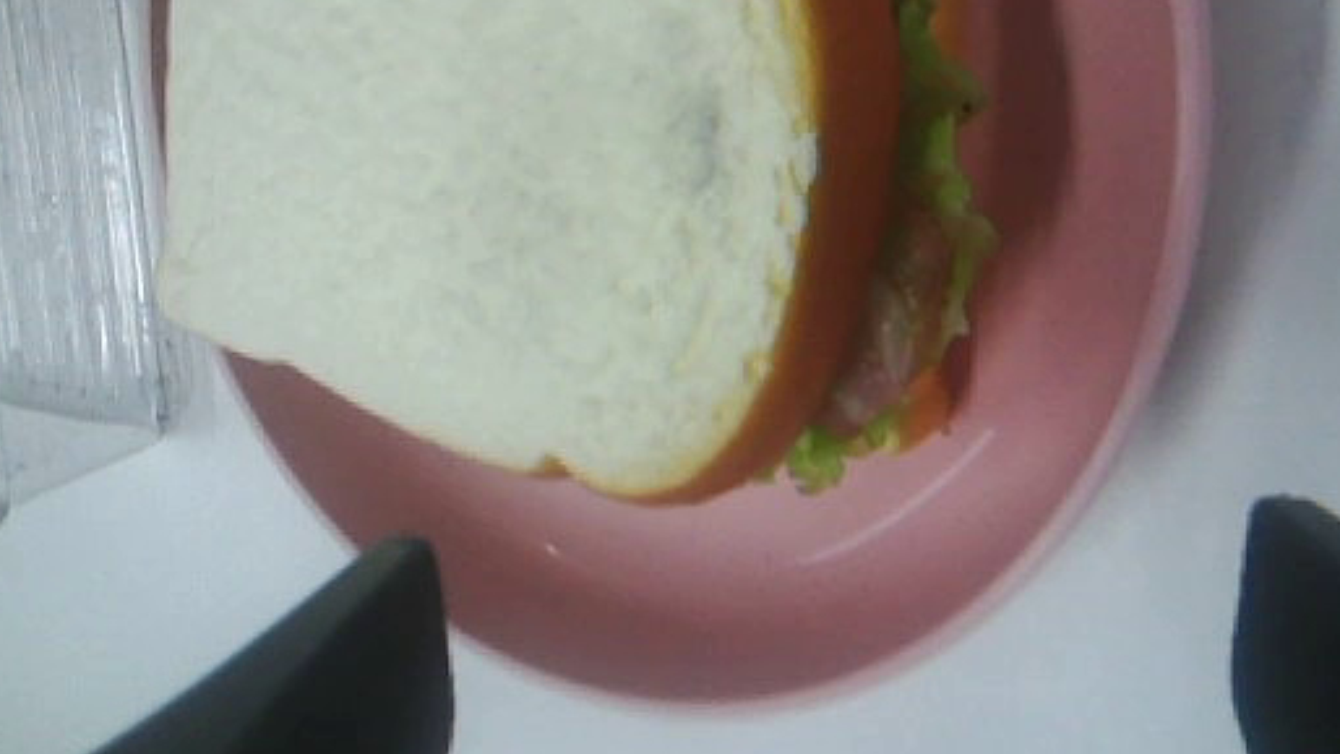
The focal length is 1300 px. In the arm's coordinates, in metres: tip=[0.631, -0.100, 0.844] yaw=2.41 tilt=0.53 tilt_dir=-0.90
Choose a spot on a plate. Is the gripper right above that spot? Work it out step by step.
Plate: at (1077, 220)
Going straight down, the gripper lands at: (1084, 358)
Offset right in the image ~ -0.006 m
Offset up in the image ~ 0.017 m
Image right, in the arm's axes = (cos(yaw), sin(yaw)) = (cos(2.41), sin(2.41)) = (-0.744, 0.668)
Image up, in the arm's axes = (-sin(yaw), cos(yaw)) = (-0.668, -0.744)
Move = offset right * image right + offset up * image up = -0.006 * (-0.744, 0.668) + 0.017 * (-0.668, -0.744) = (-0.007, -0.017) m
Goal = tip + move = (0.631, -0.100) + (-0.007, -0.017) = (0.624, -0.117) m
Distance to move = sqrt((-0.007)**2 + (-0.017)**2) = 0.018 m
Lined up (within 0.02 m)? 0.018 < 0.02, so yes
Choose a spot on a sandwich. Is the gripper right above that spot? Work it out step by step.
Sandwich: at (478, 113)
Going straight down, the gripper lands at: (1084, 358)
Offset right in the image ~ -0.081 m
Offset up in the image ~ 0.033 m
Image right, in the arm's axes = (cos(yaw), sin(yaw)) = (cos(2.41), sin(2.41)) = (-0.744, 0.668)
Image up, in the arm's axes = (-sin(yaw), cos(yaw)) = (-0.668, -0.744)
Move = offset right * image right + offset up * image up = -0.081 * (-0.744, 0.668) + 0.033 * (-0.668, -0.744) = (0.038, -0.079) m
Goal = tip + move = (0.631, -0.100) + (0.038, -0.079) = (0.669, -0.179) m
Distance to move = sqrt(0.038**2 + (-0.079)**2) = 0.088 m
Lined up (within 0.02 m)? 0.088 >= 0.02, so no
